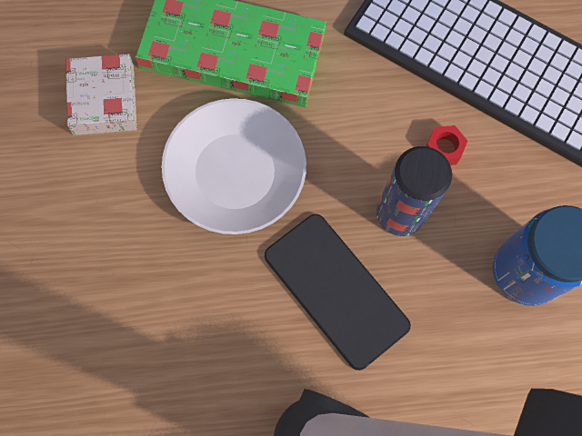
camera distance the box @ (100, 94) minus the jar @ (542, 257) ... 13 cm.
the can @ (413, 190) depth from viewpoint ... 71 cm.
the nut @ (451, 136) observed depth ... 86 cm.
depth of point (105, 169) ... 85 cm.
